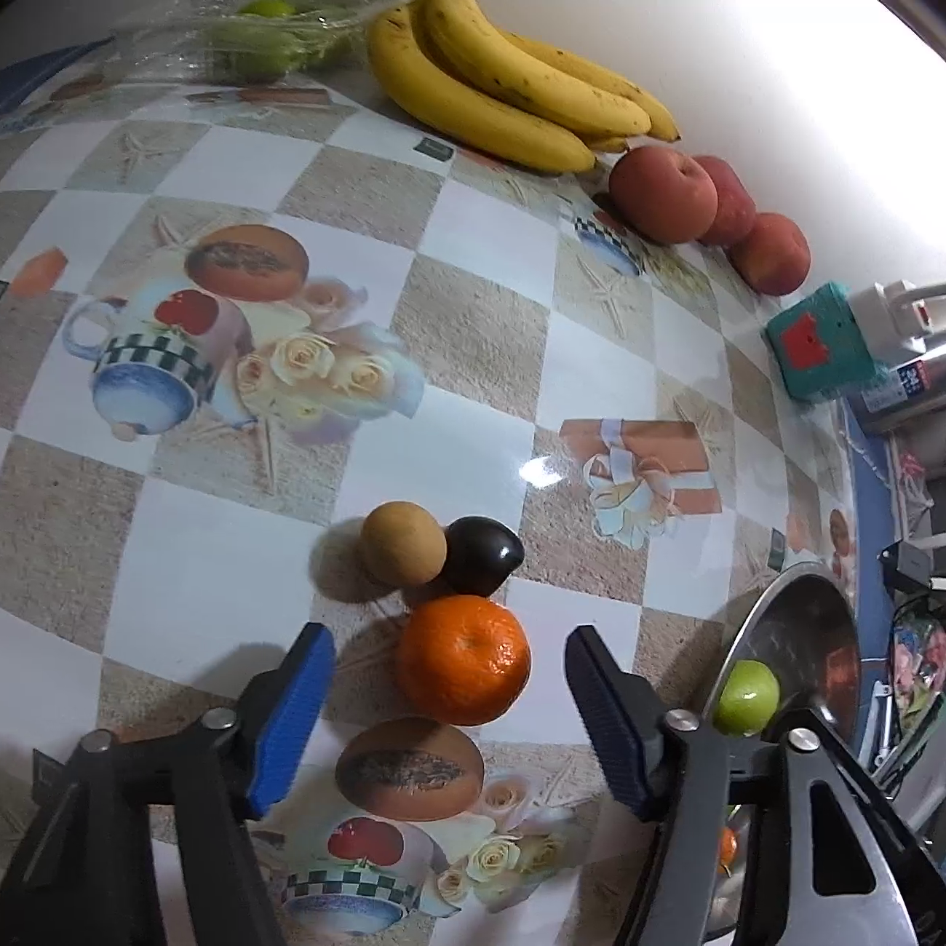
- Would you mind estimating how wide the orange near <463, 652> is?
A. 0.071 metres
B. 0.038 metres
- B
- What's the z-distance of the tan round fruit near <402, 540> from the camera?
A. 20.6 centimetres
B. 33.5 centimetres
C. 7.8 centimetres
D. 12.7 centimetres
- D
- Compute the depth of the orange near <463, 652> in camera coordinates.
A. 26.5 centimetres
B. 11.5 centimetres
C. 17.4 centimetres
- B
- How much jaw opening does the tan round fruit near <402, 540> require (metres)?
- 0.025 metres.
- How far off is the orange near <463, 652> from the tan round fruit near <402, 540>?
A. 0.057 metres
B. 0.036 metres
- B
